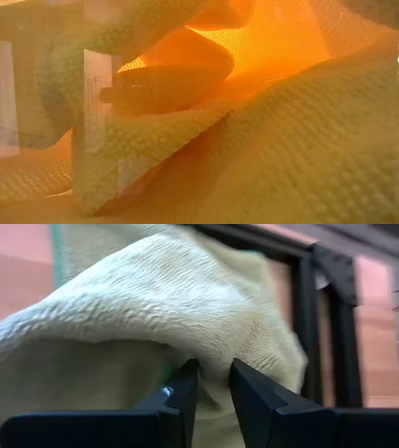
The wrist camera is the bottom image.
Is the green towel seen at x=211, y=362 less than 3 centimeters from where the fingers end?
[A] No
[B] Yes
B
